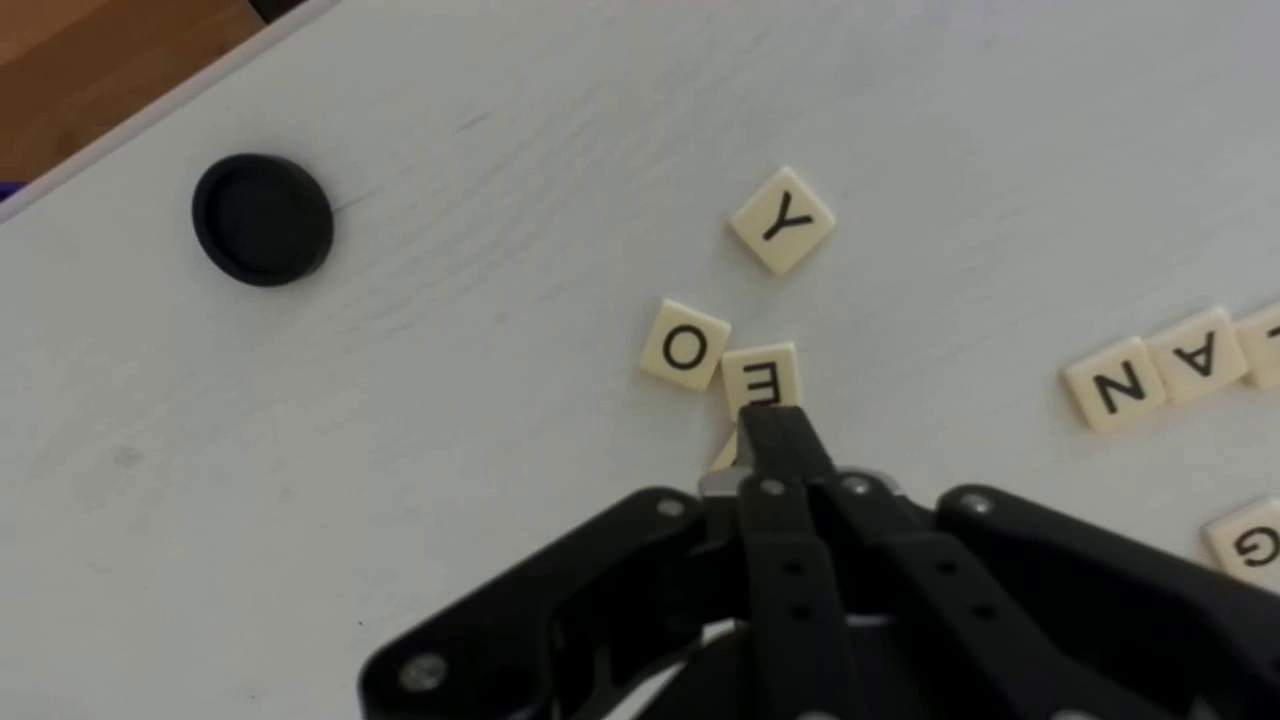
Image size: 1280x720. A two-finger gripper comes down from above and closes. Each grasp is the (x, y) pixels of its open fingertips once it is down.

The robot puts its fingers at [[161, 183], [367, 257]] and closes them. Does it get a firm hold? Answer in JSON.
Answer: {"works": false, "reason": "slips"}

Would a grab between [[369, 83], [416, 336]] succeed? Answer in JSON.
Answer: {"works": false, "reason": "misses"}

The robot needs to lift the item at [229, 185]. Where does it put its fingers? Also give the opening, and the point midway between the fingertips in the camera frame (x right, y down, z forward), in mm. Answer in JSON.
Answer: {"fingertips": [[230, 110], [298, 322]], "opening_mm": 52, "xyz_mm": [-92, -35, 179]}

